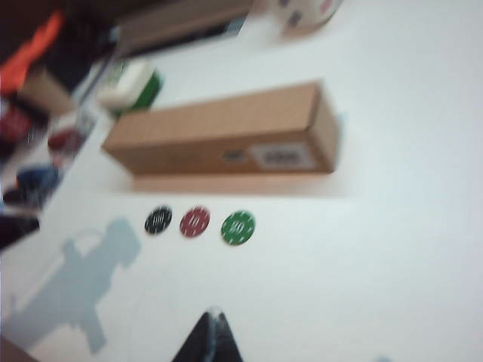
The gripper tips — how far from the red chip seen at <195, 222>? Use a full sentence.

From the fingertips, the distance to the red chip seen at <195, 222> comes to 28.9 cm.

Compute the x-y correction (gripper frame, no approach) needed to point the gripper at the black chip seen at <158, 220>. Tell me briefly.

The gripper should go 10.0 cm left and 17.4 cm down.

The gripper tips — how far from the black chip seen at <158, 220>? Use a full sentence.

From the fingertips, the distance to the black chip seen at <158, 220> comes to 32.8 cm.

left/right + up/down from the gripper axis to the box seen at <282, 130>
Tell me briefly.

The gripper should go 3.7 cm right and 4.0 cm down.

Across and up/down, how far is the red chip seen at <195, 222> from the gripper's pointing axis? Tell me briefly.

Go 5.2 cm left and 15.7 cm down.

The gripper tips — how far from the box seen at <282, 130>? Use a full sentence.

From the fingertips, the distance to the box seen at <282, 130> comes to 22.8 cm.

